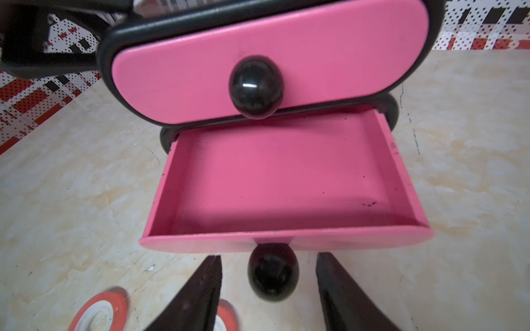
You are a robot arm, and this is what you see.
- Give your best guess for how wide the round black knob located at (256, 82) is. In meters, please. Number only.
= 0.029
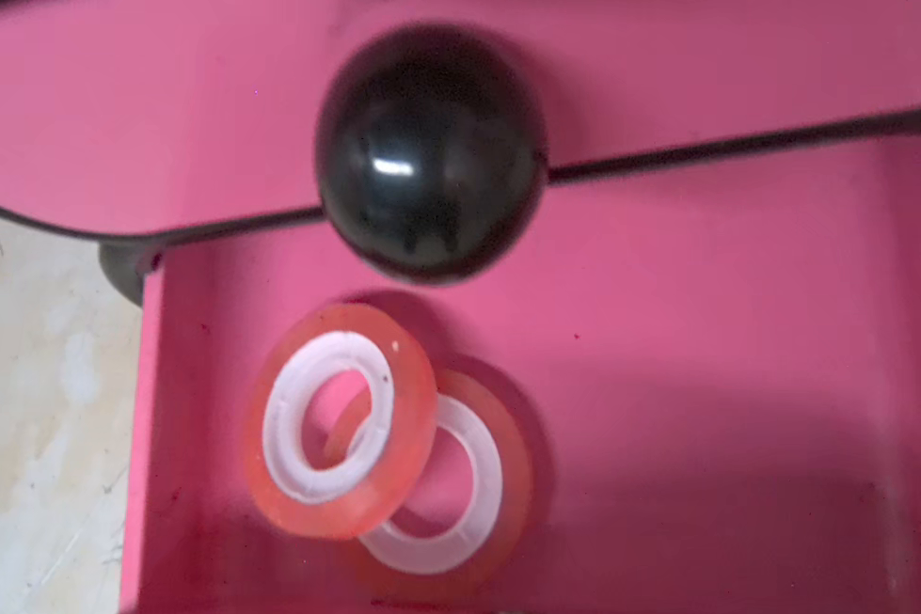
- Give your best guess for how wide the black knob located at (431, 140) is. In meters, please. Number only.
= 0.029
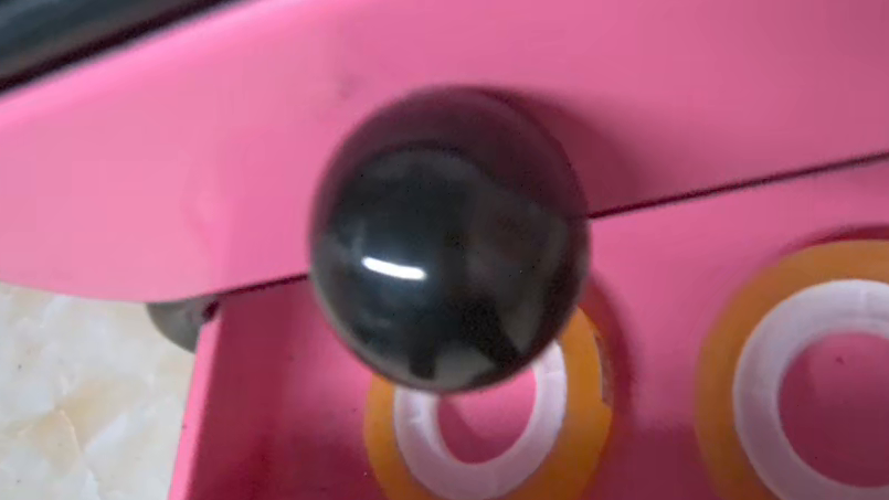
- Give your best guess for how wide the knob located at (447, 214) is. In meters, please. Number only.
= 0.029
